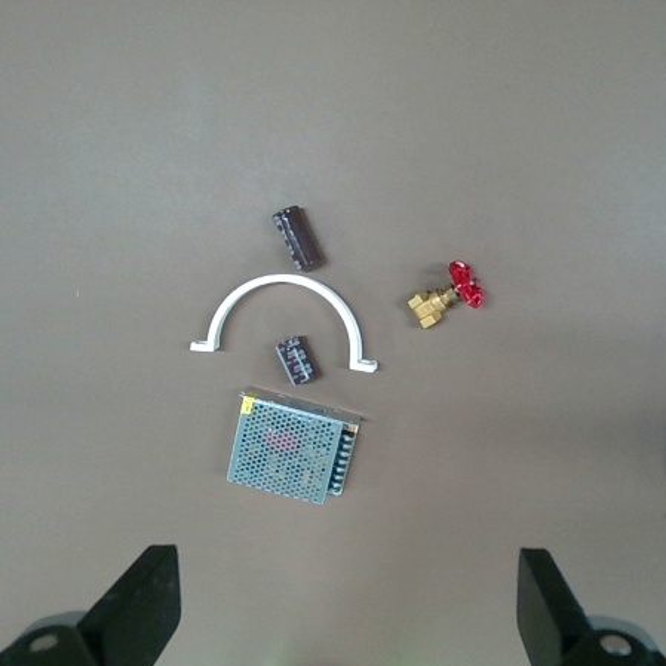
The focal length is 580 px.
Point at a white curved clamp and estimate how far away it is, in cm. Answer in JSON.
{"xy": [212, 341], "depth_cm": 61.1}
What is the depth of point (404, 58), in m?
0.57
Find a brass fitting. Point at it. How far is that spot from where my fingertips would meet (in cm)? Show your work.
Where the fingertips would meet: at (348, 579), depth ≈ 16.4 cm
Brass fitting: at (427, 304), depth ≈ 59.3 cm
Ahead = object depth - fingertip depth = 59.3 - 16.4 = 42.9 cm
Right of the fingertips ≈ 5.5 cm
Down from the fingertips ≈ -12.1 cm
Distance = √(ahead² + right² + down²) = √(42.9² + 5.5² + (-12.1)²) = 44.9 cm
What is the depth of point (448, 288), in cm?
59.5
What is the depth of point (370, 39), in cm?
56.8
